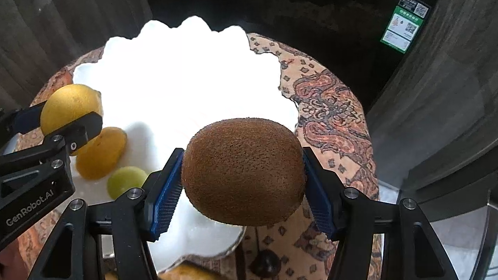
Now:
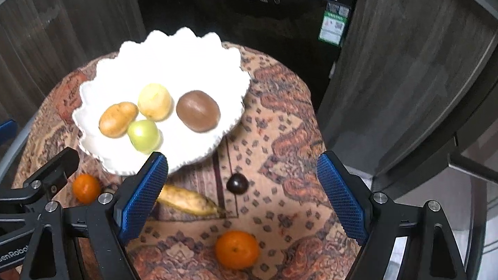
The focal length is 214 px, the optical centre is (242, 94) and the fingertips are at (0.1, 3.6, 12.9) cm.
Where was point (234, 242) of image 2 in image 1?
out of view
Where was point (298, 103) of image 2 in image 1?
[354, 138]
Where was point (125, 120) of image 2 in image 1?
[109, 157]
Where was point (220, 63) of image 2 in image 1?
[250, 71]
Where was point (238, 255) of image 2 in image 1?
out of view
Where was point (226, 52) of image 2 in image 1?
[259, 59]
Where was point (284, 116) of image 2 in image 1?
[336, 159]
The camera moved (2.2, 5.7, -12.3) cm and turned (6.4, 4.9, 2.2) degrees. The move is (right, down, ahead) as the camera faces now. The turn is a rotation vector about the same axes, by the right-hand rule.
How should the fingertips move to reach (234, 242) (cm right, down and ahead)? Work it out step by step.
Match in image 1: out of view, so can't triangulate
Estimated depth ≈ 18.6 cm
Right of the camera ≈ -0.8 cm
Down from the camera ≈ 15.5 cm
From the fingertips = (right, down, depth) - fingertips = (-0.8, 15.5, 18.6) - (0.1, 3.6, 12.9) = (-0.9, 11.9, 5.7) cm
Between the fingers? no
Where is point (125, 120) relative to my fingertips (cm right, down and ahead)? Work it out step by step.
Match in image 1: (109, 157)
Lens distortion: too large to triangulate
Estimated depth ≈ 29.8 cm
Right of the camera ≈ -18.3 cm
Down from the camera ≈ 4.0 cm
From the fingertips = (right, down, depth) - fingertips = (-18.3, 4.0, 29.8) - (0.1, 3.6, 12.9) = (-18.4, 0.4, 16.9) cm
Between the fingers? no
